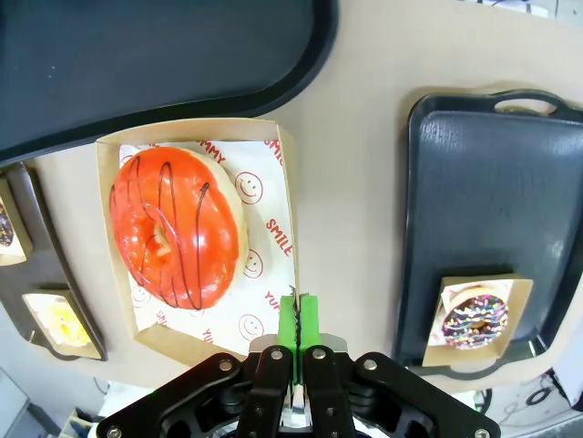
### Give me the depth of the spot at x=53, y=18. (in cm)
27.6 cm

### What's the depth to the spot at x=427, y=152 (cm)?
31.7 cm

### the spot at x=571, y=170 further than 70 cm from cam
no

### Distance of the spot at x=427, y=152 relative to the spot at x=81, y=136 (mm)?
399 mm

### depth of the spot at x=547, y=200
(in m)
0.320 m

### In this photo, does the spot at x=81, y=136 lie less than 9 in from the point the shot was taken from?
no

